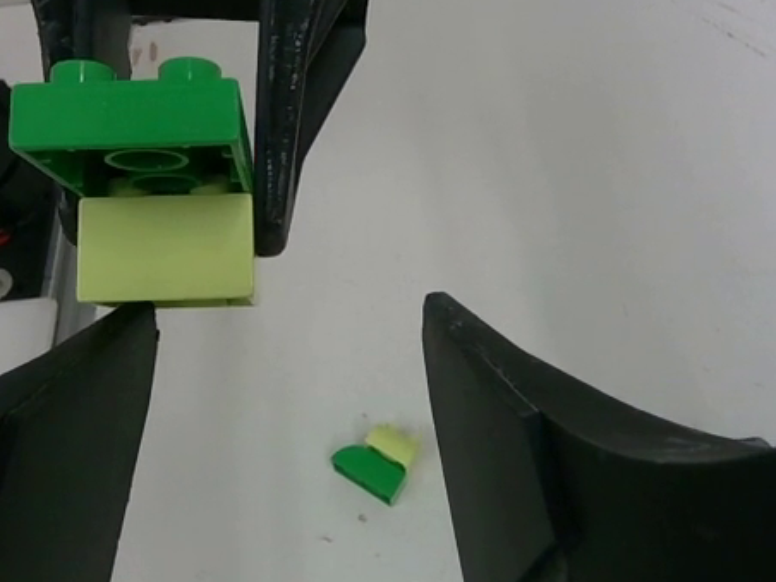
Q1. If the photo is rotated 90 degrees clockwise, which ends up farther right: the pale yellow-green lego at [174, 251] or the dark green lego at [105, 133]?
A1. The dark green lego

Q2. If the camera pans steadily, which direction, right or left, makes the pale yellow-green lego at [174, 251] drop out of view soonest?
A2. Right

